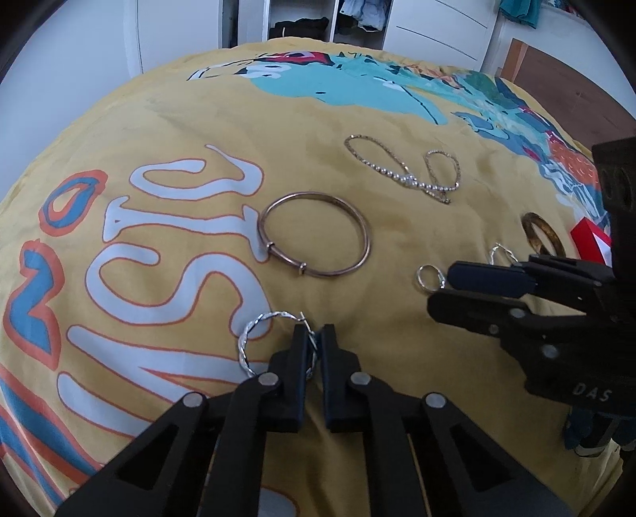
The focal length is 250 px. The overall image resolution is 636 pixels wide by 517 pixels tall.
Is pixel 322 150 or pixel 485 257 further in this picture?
pixel 322 150

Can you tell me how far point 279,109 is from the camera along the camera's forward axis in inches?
8.78

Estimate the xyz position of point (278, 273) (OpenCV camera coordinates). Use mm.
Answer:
(-19, 2, 124)

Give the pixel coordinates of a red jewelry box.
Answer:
(590, 243)

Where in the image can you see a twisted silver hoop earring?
(249, 338)

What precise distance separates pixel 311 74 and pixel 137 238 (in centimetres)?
40.3

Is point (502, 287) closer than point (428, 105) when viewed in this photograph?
Yes

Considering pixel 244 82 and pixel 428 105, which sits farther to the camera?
pixel 428 105

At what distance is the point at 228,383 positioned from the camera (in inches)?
3.35

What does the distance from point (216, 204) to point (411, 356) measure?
5.54 inches

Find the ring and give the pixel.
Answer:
(428, 276)

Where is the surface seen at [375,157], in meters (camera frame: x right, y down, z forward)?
(0.052, -0.096, 0.191)

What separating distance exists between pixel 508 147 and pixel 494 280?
14.89 inches

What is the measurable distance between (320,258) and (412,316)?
59 mm

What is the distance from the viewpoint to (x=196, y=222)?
12.9 centimetres

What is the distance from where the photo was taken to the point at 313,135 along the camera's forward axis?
198 millimetres

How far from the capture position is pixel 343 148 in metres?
0.192

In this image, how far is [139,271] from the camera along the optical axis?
104 mm

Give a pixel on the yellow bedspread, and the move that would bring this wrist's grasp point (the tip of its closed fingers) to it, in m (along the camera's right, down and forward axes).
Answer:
[159, 131], offset (-0.155, -0.172, 0.049)

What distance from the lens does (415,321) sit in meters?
0.120

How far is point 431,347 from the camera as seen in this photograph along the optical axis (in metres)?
0.113
